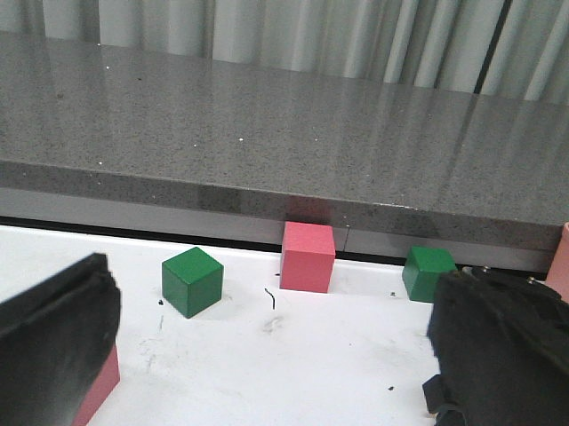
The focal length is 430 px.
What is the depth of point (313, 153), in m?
0.66
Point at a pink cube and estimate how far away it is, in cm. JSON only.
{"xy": [308, 248], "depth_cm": 50.4}
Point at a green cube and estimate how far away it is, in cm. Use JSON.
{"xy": [192, 275], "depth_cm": 45.8}
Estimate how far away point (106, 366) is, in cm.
36.7
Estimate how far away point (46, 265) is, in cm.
51.5
